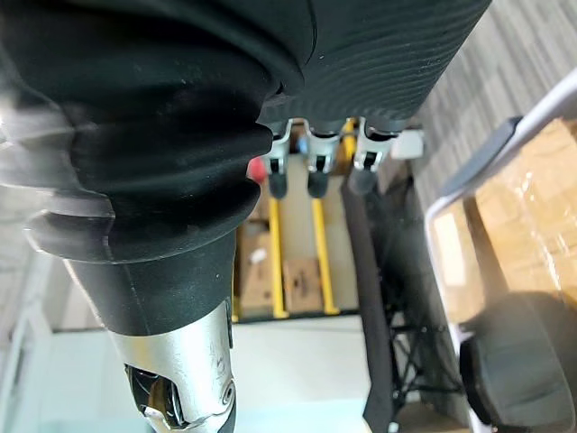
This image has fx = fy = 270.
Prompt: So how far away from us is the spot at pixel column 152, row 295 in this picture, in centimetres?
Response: 7.1

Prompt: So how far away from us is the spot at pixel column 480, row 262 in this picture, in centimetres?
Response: 37.2

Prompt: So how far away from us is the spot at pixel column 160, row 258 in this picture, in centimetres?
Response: 6.1

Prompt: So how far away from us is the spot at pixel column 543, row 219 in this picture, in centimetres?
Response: 27.5

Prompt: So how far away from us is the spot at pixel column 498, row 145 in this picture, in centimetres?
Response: 33.2

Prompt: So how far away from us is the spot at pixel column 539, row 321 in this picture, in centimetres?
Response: 28.5

